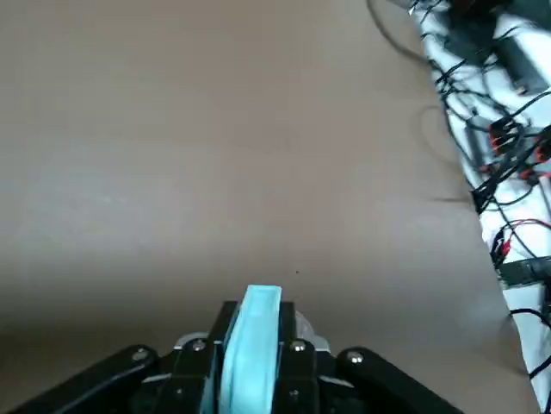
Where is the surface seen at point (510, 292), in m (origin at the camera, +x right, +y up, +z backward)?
(0.332, -0.115, -0.471)

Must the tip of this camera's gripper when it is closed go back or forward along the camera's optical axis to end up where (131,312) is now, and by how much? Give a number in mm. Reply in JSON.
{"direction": "forward", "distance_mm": 201}

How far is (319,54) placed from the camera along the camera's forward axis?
572 millimetres

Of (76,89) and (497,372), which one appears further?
(76,89)

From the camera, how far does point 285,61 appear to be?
1.801 feet

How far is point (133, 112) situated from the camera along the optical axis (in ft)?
1.48

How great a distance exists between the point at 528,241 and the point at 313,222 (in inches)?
13.62

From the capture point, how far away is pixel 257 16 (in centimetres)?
57.7

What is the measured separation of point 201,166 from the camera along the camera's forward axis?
441mm

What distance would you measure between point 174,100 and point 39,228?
0.780 feet

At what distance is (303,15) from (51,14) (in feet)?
1.32

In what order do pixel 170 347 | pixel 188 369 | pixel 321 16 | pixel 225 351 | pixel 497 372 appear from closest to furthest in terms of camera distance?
pixel 188 369 < pixel 225 351 < pixel 170 347 < pixel 497 372 < pixel 321 16

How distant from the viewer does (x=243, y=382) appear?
0.11 m

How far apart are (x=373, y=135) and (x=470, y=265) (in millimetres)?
237

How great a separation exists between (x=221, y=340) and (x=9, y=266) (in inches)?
13.79

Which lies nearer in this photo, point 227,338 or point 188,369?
point 188,369

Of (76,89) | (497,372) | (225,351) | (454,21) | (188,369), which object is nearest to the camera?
(188,369)

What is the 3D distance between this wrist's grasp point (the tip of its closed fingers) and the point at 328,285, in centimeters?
27.2

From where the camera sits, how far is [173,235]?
1.308ft

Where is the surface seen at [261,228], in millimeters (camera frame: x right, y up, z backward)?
(-20, -21, -426)

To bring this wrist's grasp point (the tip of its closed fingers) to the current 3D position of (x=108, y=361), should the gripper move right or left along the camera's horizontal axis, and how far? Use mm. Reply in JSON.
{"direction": "left", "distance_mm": 43}

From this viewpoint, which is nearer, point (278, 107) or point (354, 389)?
point (354, 389)

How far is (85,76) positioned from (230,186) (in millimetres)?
257

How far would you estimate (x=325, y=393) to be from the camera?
94 millimetres

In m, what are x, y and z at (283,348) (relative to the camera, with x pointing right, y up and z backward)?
(0.002, -0.045, -0.109)

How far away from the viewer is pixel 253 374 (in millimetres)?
113

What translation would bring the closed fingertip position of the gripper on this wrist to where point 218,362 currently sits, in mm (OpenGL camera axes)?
(-12, -1, 43)
